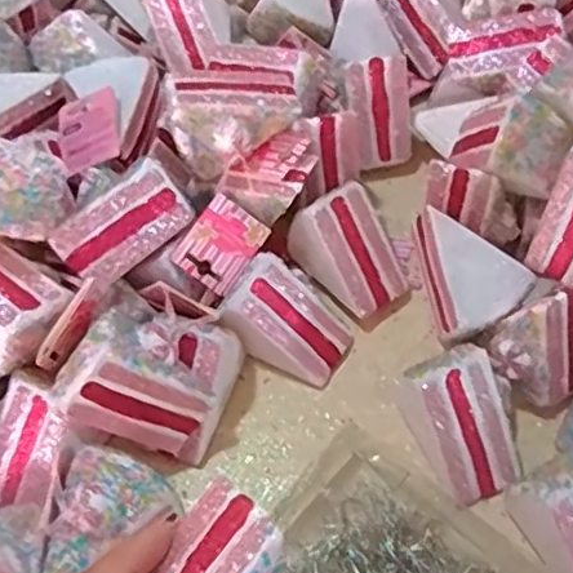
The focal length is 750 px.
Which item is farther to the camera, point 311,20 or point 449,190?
point 311,20

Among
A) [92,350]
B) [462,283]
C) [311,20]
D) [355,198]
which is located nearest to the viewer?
[92,350]

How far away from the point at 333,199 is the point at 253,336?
11.6 centimetres

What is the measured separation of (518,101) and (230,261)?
22.4 centimetres

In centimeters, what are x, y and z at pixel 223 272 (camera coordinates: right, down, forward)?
(-4.4, -0.9, 53.2)

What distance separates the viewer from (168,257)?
0.525m

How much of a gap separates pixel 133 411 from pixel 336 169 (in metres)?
0.245

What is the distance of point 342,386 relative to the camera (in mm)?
537

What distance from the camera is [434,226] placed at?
50.9 centimetres

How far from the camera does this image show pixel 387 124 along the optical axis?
620mm

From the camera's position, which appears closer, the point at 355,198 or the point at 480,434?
the point at 480,434

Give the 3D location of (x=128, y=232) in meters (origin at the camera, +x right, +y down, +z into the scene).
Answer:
(-0.107, -0.036, 0.514)

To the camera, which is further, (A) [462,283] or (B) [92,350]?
(A) [462,283]

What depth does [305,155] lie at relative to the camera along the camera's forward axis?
0.543m

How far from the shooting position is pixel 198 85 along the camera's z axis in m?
0.536

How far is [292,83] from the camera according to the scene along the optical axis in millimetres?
571

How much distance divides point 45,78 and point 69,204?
0.124 meters

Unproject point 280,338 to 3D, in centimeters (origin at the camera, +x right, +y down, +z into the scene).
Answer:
(-0.4, 3.6, 51.7)

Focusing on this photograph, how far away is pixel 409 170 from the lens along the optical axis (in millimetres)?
641

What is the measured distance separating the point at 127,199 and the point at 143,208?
0.041 ft

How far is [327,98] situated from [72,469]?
0.363 meters

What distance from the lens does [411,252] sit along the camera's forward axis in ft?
1.955

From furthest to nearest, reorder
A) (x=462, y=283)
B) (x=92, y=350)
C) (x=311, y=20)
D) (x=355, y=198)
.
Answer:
(x=311, y=20)
(x=355, y=198)
(x=462, y=283)
(x=92, y=350)
